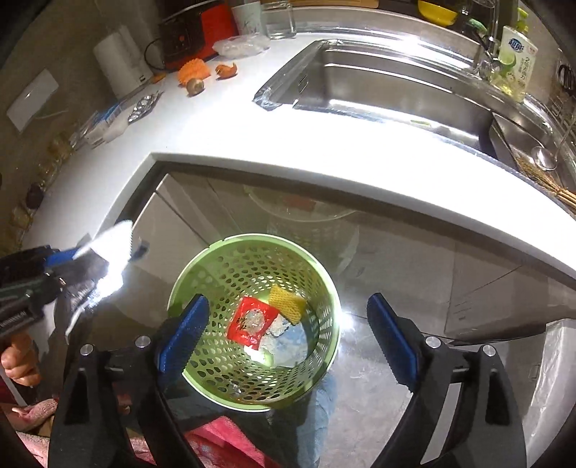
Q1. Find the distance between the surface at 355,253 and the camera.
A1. It's about 313 mm away.

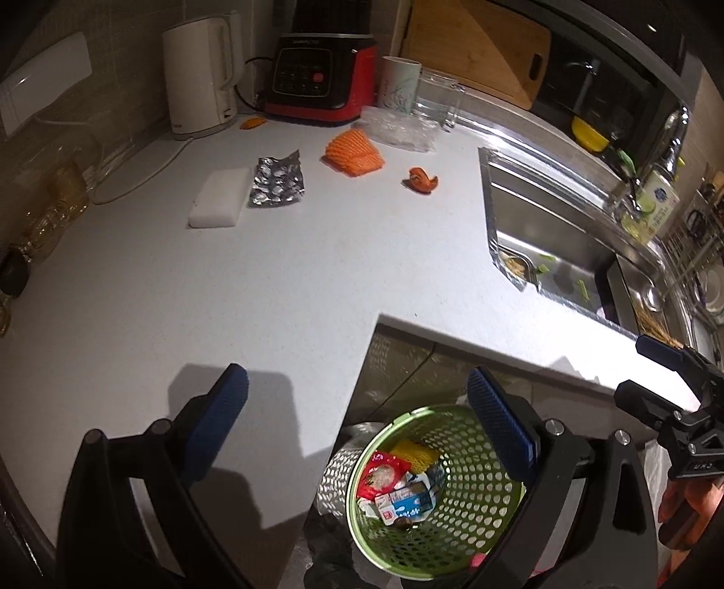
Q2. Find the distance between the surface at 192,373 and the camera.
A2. It's about 191 mm away.

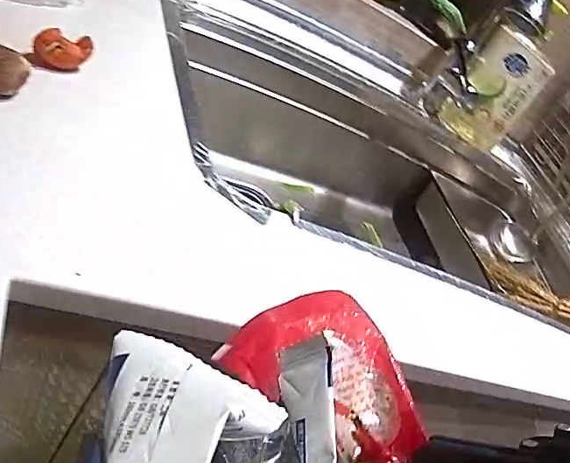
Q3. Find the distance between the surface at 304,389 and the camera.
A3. It's about 158 mm away.

